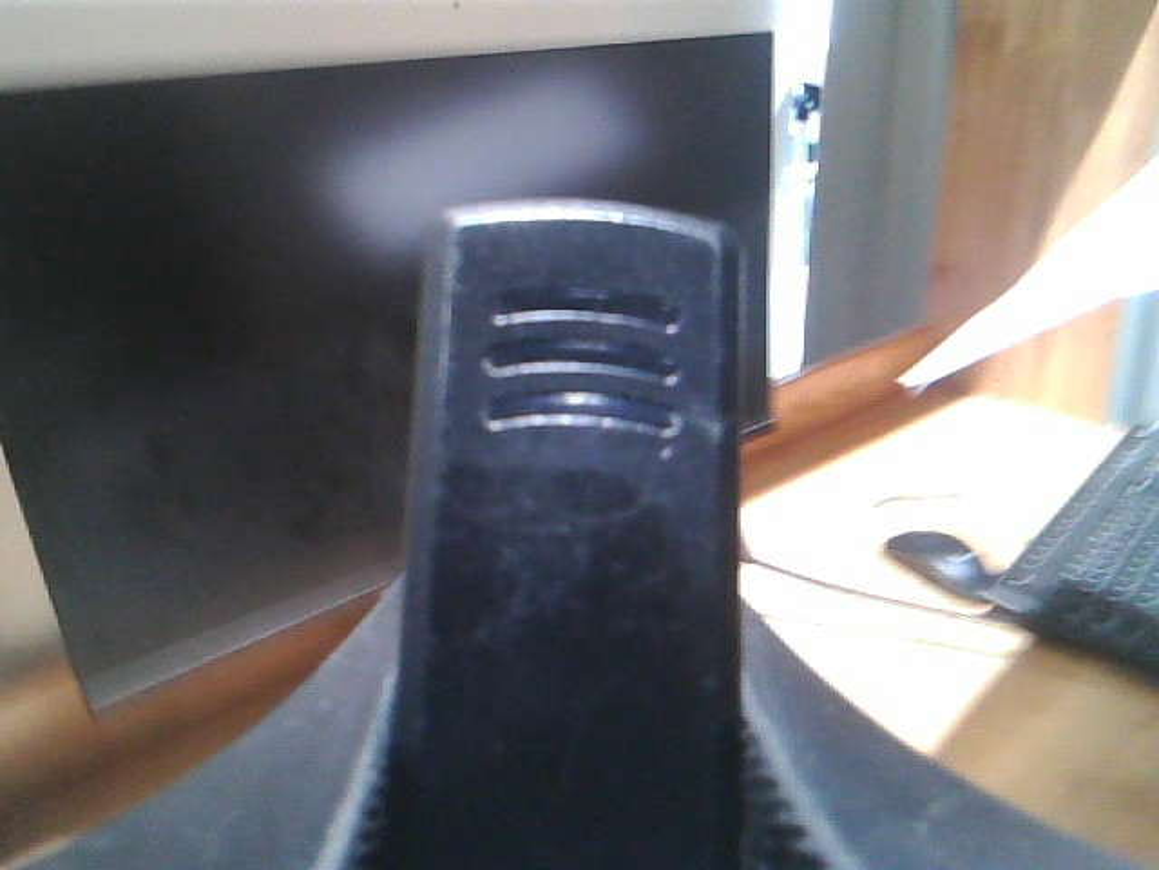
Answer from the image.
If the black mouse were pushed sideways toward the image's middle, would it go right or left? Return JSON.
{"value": "left"}

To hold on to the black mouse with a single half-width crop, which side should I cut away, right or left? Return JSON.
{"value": "left"}

